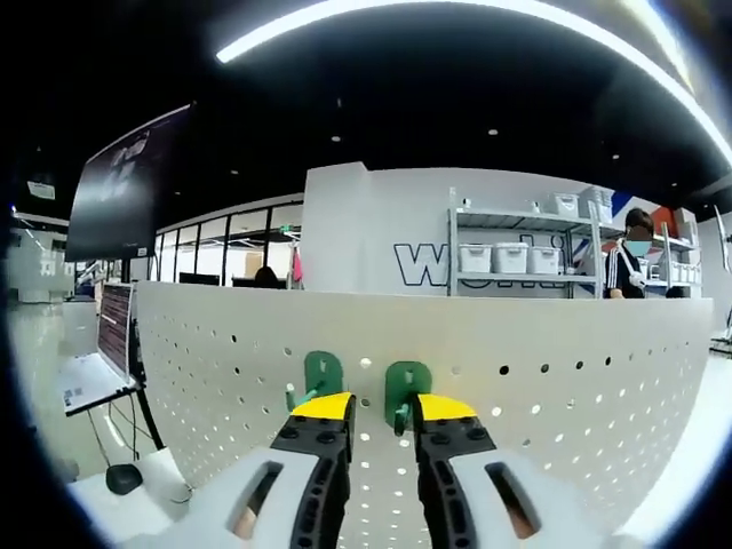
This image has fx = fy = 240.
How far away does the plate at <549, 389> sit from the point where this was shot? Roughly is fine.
0.10 m
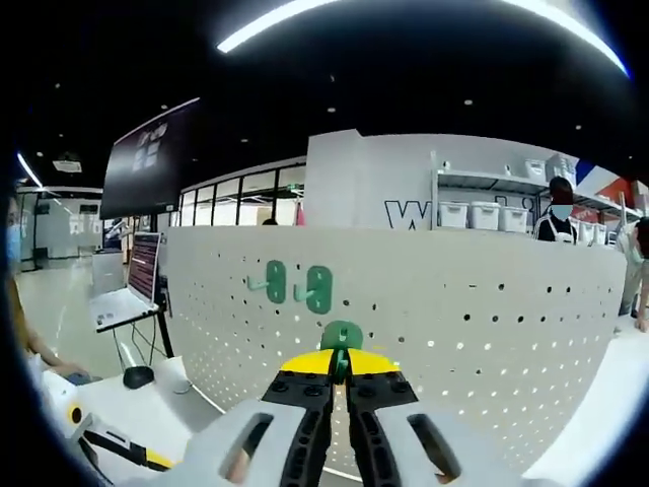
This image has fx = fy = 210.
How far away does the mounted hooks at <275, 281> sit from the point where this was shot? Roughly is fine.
0.21 m
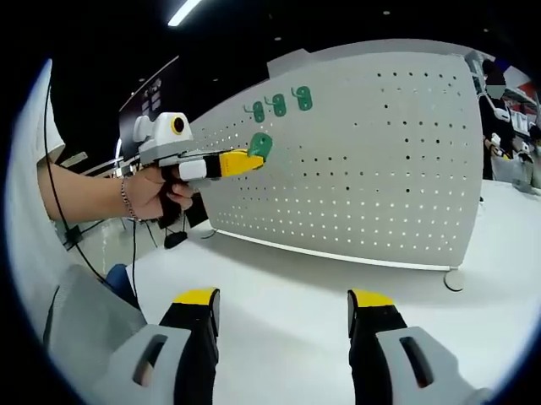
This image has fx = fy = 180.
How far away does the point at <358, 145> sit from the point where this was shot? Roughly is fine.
0.25 m
